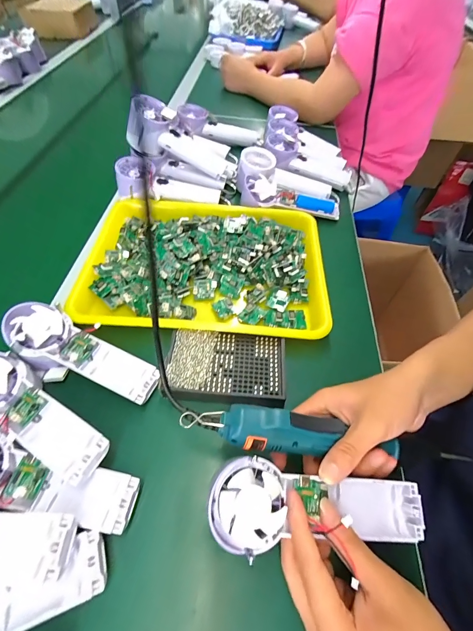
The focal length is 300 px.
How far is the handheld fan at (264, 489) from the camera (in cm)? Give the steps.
Edges: (208, 506), (422, 506)
True size ≈ 16.9 cm
Size in the image = 422 − 208 = 214 px
Depth = focal length × true size ÷ size in the image = 300 × 16.9 ÷ 214 = 23.7 cm
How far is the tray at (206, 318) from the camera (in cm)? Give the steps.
Edges: (68, 295), (332, 312)
True size ≈ 38.3 cm
Size in the image = √((332 − 68)² + (312 − 295)²) = 265 px
Depth = focal length × true size ÷ size in the image = 300 × 38.3 ÷ 265 = 43.4 cm
